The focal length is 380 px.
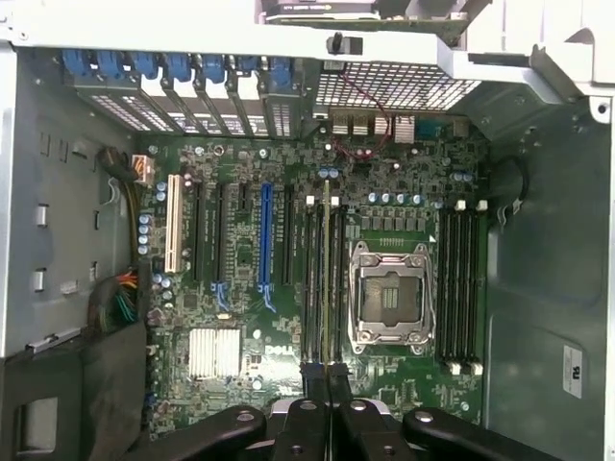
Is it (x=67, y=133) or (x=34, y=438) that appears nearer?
(x=34, y=438)

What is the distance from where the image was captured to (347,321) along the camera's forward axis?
0.346 meters

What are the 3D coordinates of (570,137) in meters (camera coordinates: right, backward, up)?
(0.171, -0.242, 0.063)

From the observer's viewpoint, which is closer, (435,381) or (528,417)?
(528,417)

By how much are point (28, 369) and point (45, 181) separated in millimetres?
107

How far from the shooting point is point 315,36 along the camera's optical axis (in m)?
0.199

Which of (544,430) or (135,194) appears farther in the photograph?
(135,194)

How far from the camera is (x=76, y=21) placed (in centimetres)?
19.3

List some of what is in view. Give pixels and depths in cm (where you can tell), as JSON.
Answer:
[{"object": "empty silver processor socket", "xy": [389, 299], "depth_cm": 34.6}, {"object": "ram", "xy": [327, 279]}]

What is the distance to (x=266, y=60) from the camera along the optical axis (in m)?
0.231

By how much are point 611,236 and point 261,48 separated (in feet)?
0.706

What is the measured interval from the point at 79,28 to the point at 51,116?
6.0cm

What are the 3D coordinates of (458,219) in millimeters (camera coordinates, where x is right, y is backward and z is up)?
(140, -349, 14)

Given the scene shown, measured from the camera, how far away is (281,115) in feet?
0.915

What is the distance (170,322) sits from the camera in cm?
34.1

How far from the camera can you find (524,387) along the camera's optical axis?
0.292m

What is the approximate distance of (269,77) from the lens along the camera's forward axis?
23.6 centimetres

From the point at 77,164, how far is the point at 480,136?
1.109ft
